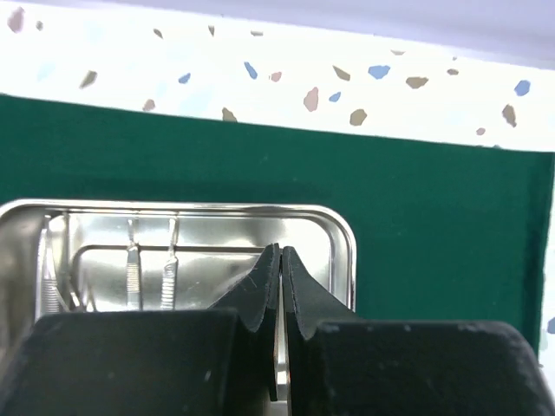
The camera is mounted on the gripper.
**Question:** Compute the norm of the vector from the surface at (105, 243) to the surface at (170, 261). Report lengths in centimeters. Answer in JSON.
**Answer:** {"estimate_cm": 5.1}

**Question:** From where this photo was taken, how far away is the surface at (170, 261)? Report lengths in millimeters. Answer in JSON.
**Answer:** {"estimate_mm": 260}

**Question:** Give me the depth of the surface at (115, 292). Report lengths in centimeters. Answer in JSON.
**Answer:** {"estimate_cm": 25.7}

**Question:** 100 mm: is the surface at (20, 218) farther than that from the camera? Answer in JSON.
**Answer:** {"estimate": true}

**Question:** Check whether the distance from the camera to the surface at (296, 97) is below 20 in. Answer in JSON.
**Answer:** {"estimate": true}

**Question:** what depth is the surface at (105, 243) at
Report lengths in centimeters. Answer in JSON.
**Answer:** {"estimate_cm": 25.8}

